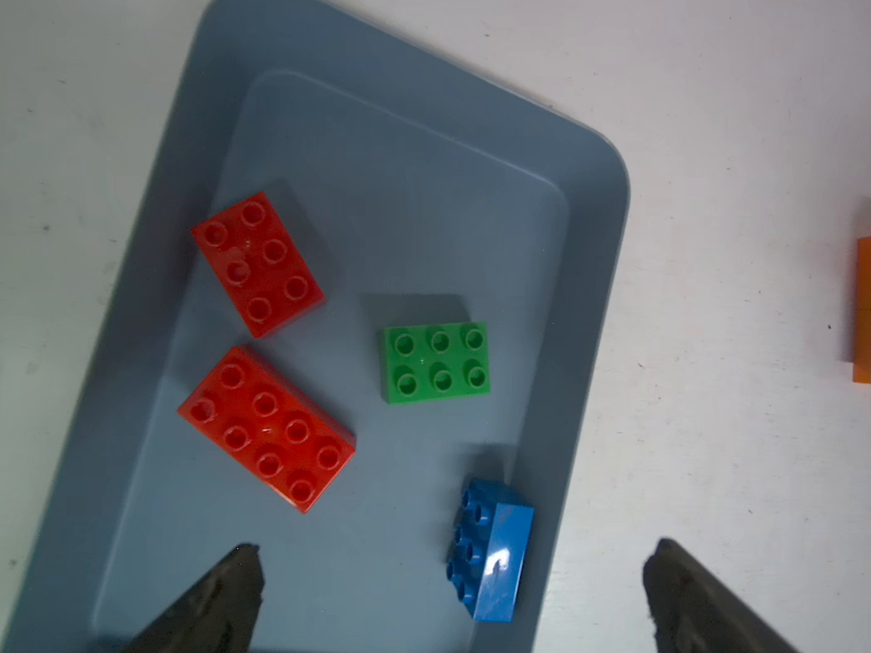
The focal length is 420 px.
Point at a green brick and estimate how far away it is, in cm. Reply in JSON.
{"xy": [434, 357], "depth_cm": 19.0}
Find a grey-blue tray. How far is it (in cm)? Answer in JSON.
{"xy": [450, 199], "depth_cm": 21.5}
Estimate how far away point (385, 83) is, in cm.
19.6
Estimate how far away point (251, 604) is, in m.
0.090
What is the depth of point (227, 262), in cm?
16.8
